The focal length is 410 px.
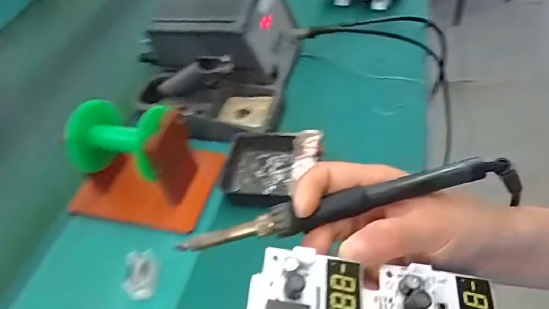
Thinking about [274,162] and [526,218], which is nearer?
[526,218]

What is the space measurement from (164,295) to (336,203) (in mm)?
186

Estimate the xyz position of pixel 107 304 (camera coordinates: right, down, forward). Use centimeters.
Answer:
(-14.3, 12.8, 35.1)

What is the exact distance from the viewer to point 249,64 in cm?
46.5

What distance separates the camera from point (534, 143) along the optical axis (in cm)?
140.7

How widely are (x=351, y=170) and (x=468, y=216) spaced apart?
70 mm

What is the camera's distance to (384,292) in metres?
0.209

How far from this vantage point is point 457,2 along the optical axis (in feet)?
5.831

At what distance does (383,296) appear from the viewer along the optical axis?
0.207 meters

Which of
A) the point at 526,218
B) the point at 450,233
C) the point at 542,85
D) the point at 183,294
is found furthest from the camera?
the point at 542,85

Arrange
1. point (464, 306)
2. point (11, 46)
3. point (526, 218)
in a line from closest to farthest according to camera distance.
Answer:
1. point (464, 306)
2. point (526, 218)
3. point (11, 46)

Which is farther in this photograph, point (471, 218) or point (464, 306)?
point (471, 218)

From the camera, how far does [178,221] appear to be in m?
0.441

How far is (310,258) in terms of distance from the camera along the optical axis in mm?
213

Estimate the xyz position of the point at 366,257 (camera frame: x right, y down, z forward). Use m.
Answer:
(0.047, 0.053, 0.210)

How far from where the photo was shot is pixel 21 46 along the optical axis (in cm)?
105.6

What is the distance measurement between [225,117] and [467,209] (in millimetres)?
295

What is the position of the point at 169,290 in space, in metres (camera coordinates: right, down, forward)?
(-0.087, 0.113, 0.339)

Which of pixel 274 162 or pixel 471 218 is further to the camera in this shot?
pixel 274 162

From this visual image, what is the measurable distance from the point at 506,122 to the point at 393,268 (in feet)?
4.534

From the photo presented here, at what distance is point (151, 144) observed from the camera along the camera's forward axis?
346 millimetres

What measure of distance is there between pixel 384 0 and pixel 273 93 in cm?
24.9

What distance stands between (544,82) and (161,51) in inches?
54.20
